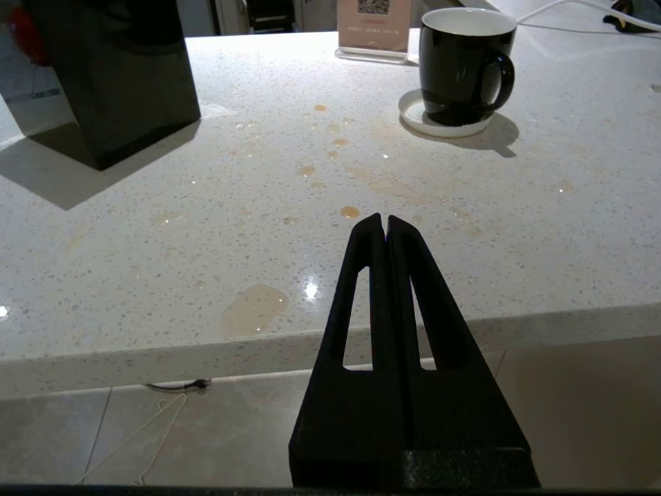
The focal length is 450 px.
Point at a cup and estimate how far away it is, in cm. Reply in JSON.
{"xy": [463, 65], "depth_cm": 43.0}
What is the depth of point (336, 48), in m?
0.668
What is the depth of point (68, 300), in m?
0.307
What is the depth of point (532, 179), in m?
0.409
